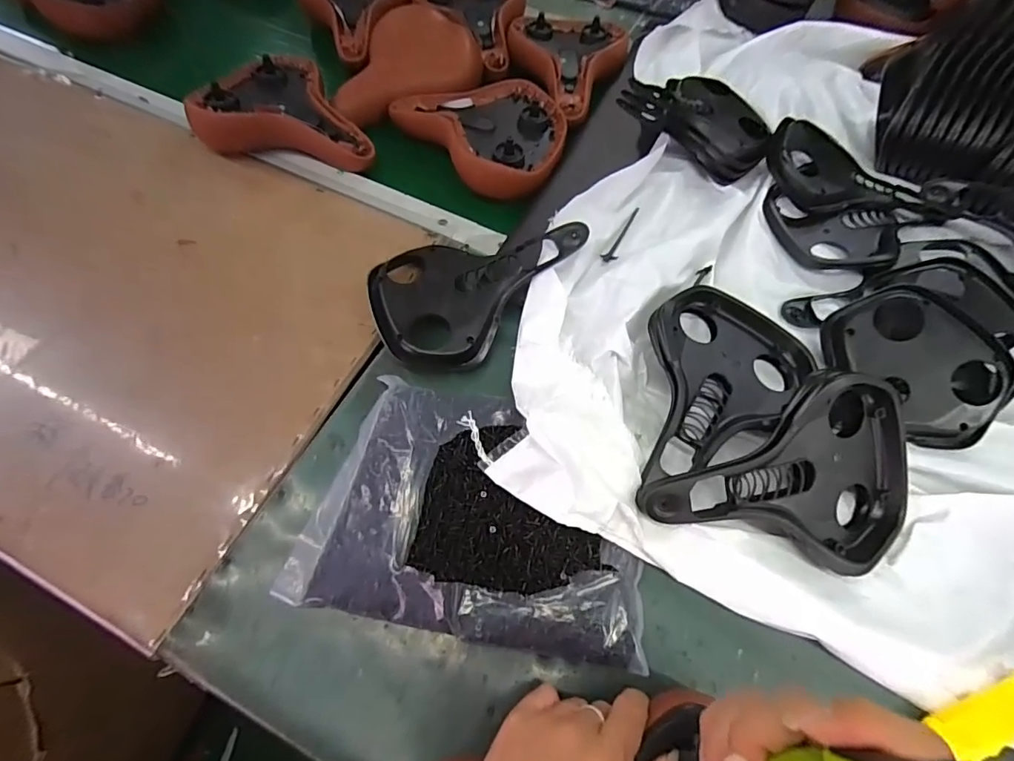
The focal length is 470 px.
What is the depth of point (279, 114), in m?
0.63
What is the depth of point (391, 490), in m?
0.40
